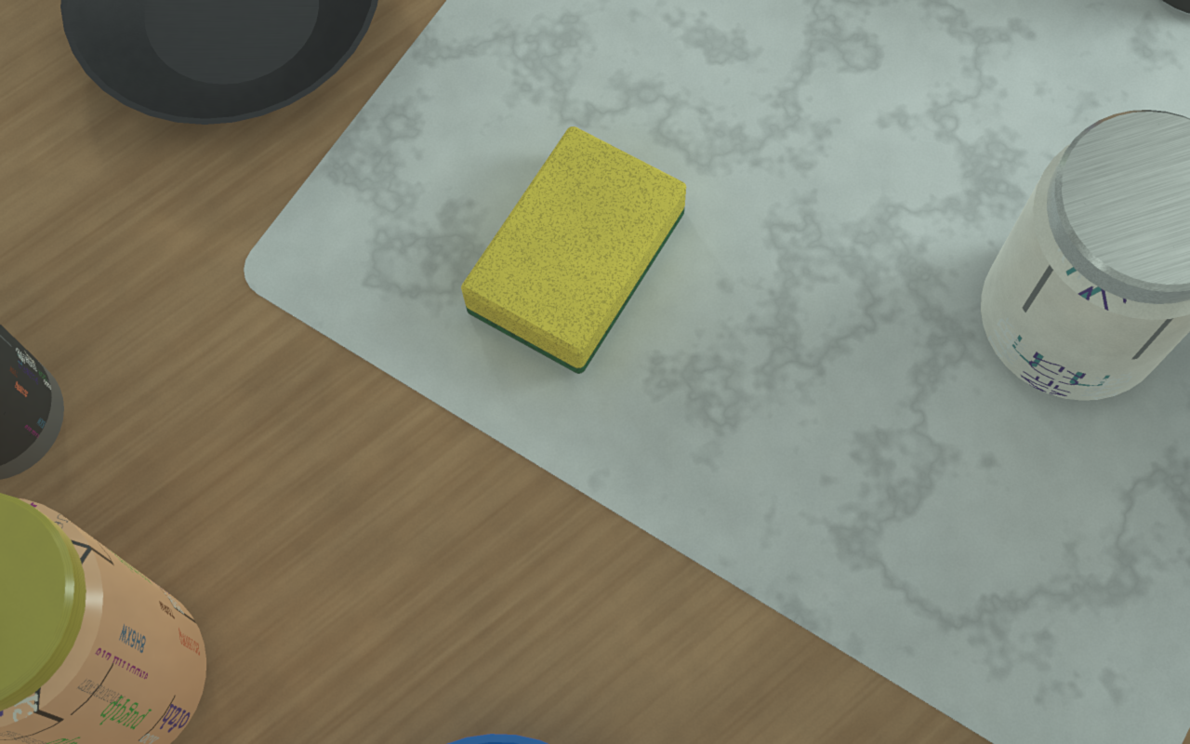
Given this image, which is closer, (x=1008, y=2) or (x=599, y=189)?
(x=599, y=189)

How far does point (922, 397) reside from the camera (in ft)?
2.09

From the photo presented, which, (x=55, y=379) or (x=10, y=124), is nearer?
(x=55, y=379)

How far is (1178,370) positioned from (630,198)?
24.6 cm

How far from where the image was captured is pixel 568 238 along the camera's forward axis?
637mm

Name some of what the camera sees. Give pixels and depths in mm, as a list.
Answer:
- sponge [575, 248]: 635 mm

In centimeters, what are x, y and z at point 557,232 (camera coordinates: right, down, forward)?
(-1.6, -6.0, 63.8)

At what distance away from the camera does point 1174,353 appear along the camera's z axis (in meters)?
0.64

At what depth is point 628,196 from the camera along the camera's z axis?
25.31 inches

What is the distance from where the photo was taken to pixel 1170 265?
0.53 meters

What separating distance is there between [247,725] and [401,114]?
0.28m

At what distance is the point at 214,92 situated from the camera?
2.258 ft

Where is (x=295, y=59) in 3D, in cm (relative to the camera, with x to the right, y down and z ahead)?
(-14.0, -14.6, 69.7)

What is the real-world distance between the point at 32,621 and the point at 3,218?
28.0 centimetres

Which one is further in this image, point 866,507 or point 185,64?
point 185,64

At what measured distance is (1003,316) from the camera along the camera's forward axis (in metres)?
0.61

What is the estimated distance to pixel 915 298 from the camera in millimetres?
653

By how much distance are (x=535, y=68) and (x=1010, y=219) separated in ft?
0.75
